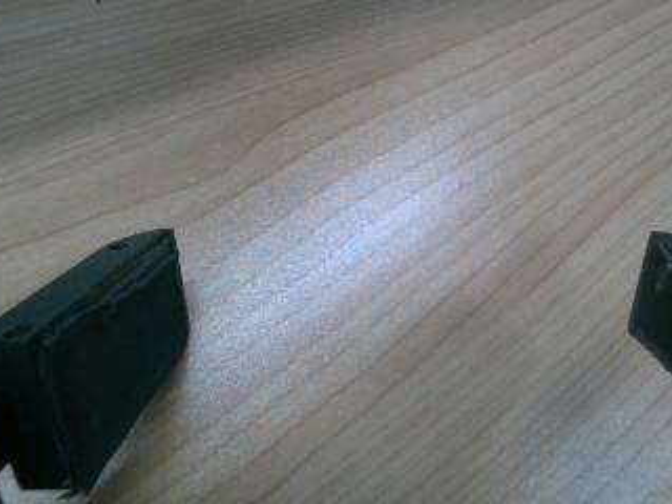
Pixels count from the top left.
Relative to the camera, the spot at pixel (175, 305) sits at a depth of 0.084 meters.
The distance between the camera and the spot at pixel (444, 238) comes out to 0.119 meters.
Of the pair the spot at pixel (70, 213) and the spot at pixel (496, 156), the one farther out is the spot at pixel (496, 156).
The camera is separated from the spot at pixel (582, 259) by 0.122 meters.
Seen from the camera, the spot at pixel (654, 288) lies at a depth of 0.072 meters.
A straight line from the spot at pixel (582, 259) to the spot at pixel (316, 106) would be 0.088 meters long.
